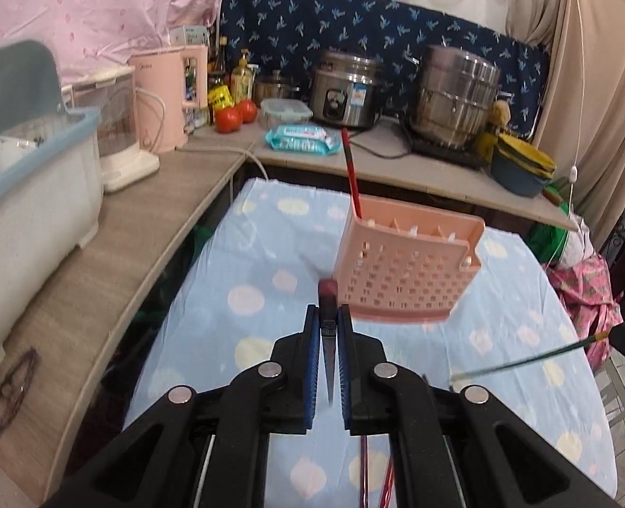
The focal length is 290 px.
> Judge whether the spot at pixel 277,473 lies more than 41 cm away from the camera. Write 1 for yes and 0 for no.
0
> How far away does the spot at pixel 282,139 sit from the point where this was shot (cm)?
70.7 cm
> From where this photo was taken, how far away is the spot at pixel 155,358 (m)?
0.294 m
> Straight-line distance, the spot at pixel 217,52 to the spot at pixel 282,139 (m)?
0.603 m
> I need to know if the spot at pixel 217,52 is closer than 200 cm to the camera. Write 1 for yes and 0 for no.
1
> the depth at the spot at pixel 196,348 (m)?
0.314 m
